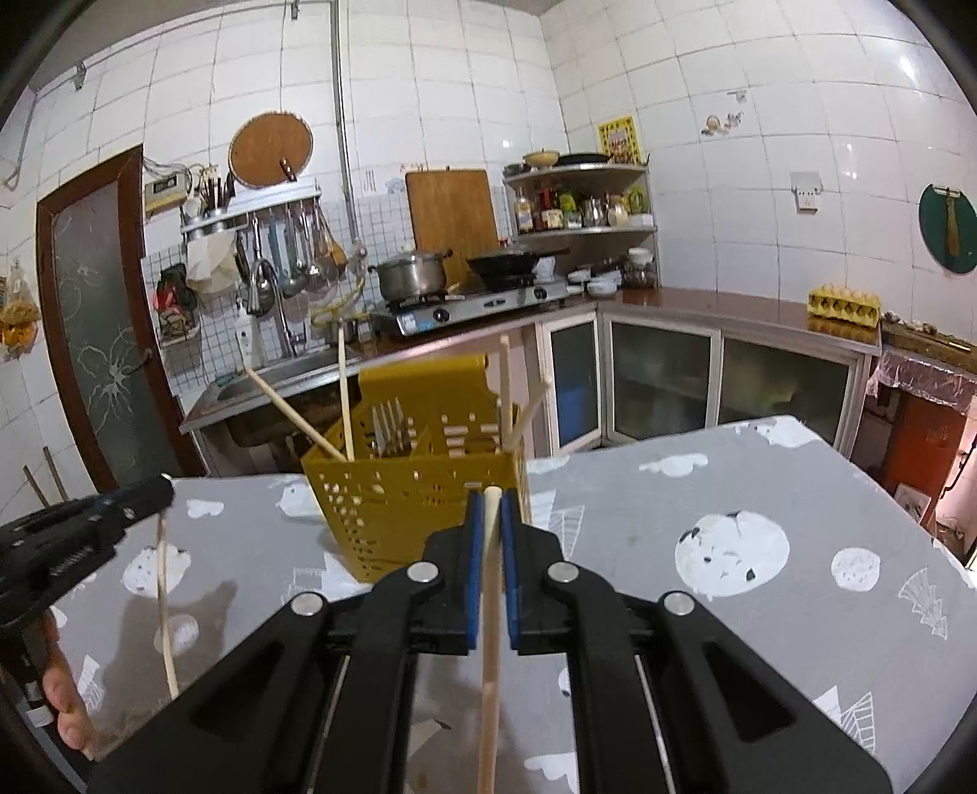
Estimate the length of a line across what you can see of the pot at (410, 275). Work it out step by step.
True size ~ 23.3 cm
Edge pixels: (379, 285), (444, 271)
Apparent size = sqrt((444 - 379)**2 + (285 - 271)**2) = 66 px
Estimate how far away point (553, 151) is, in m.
1.50
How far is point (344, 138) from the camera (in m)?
1.23
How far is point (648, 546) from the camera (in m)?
0.28
